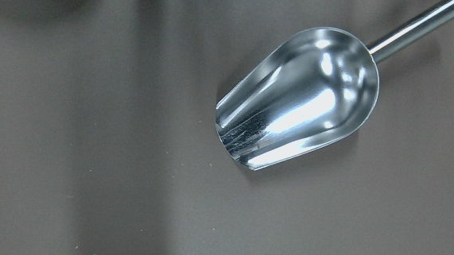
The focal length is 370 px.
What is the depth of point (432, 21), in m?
0.30
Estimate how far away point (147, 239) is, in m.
0.36
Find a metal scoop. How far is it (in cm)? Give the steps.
Pixel: (309, 95)
Edges: (315, 28), (375, 101)
Span in the image = √((375 - 315)² + (101 - 28)²) = 94 px
Real span ≈ 8.1 cm
Distance from the camera = focal length · real span / span in the image = 370 · 8.1 / 94 = 31.9 cm
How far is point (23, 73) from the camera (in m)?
0.34
